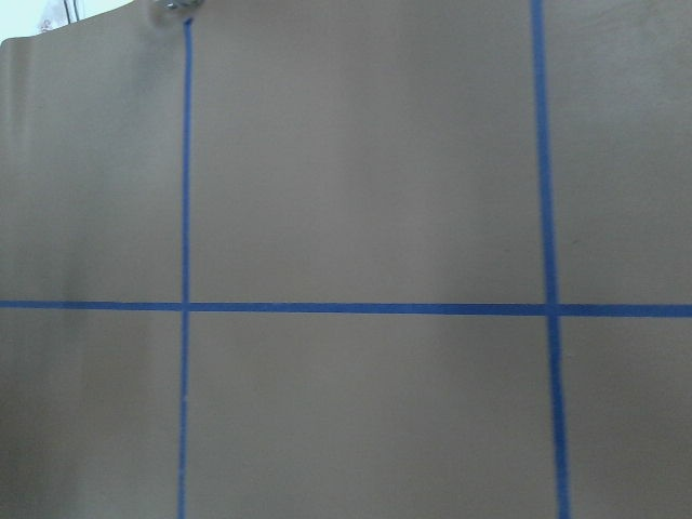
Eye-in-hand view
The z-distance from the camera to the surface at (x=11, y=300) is 707 millimeters.
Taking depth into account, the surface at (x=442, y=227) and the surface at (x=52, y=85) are 610 millimeters apart.
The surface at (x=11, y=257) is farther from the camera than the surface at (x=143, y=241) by 102 millimeters.
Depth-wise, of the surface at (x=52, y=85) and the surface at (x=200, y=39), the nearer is the surface at (x=200, y=39).
